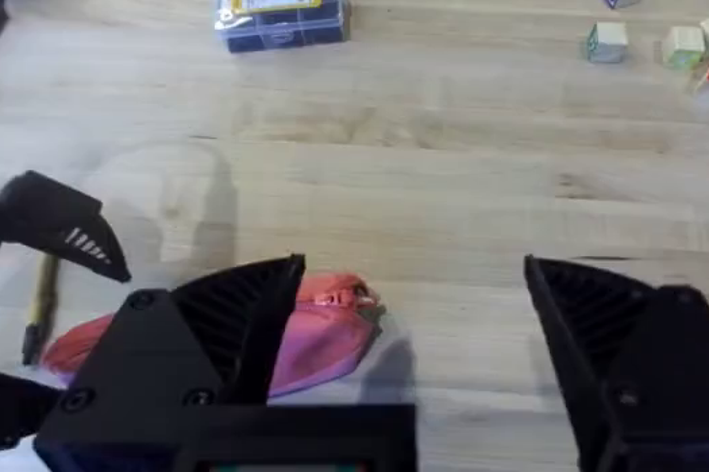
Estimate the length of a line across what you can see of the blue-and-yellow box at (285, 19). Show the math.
True span ≈ 13.7 cm
Opposite edges: (216, 19), (349, 19)
Apparent span = 349 - 216 = 133 px
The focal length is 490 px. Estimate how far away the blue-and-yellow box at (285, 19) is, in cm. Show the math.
Distance = focal length × true span / apparent span = 490 × 13.7 / 133 = 50.5 cm
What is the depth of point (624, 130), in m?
0.497
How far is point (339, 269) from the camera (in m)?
0.447
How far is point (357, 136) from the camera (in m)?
0.497
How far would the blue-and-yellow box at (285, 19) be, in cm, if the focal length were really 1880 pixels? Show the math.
Distance = focal length × true span / apparent span = 1880 × 13.7 / 133 = 193.7 cm
